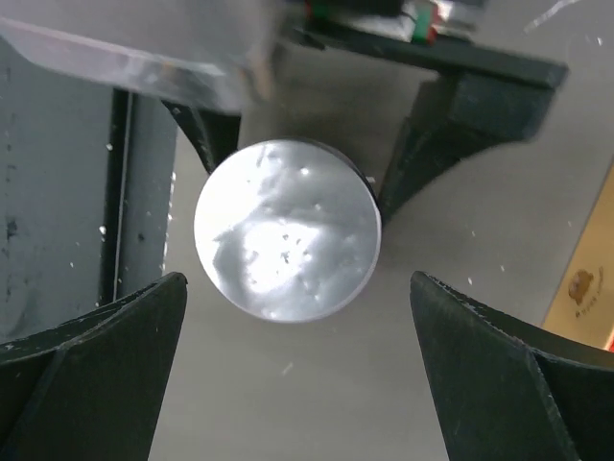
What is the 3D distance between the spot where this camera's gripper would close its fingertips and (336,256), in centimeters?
2.5

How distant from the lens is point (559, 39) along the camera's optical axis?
20.3 cm

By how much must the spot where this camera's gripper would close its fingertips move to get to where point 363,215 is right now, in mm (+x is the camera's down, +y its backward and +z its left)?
(-28, -12, -28)

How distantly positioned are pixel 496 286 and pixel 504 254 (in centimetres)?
2.1

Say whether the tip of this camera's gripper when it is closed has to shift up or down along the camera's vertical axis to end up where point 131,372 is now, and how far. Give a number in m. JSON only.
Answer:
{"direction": "down", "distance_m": 0.018}

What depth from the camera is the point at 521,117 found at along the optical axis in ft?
0.283

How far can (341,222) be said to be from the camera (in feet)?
0.531

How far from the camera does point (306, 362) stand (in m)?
0.252

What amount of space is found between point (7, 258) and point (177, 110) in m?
0.187

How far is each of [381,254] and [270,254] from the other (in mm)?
92

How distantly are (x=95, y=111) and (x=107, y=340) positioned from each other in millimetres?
186

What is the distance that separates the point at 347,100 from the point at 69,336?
183mm

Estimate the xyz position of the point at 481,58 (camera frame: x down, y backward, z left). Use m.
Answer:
(-0.039, -0.082, -0.039)

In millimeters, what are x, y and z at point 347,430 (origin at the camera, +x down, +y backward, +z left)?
(137, -261, -29)

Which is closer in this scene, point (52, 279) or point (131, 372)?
point (131, 372)

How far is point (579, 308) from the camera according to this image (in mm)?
207

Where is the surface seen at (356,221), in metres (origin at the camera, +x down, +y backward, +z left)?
(-0.005, -0.162, -0.021)

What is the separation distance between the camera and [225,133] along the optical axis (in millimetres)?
178

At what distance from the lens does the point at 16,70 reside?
21.9 centimetres

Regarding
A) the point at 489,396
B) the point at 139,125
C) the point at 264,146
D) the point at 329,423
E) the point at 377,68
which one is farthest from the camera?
the point at 329,423

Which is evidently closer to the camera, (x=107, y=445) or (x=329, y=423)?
(x=107, y=445)

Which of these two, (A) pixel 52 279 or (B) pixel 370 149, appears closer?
(B) pixel 370 149

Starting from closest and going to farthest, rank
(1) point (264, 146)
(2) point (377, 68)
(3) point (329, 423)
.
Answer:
(1) point (264, 146) → (2) point (377, 68) → (3) point (329, 423)

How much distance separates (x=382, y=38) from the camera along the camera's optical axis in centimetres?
8.8

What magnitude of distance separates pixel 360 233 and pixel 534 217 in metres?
0.129

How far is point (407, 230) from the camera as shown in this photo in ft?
0.753

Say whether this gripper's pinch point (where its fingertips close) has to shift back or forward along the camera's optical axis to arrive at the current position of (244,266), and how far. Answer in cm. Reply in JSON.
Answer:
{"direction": "forward", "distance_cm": 1.9}
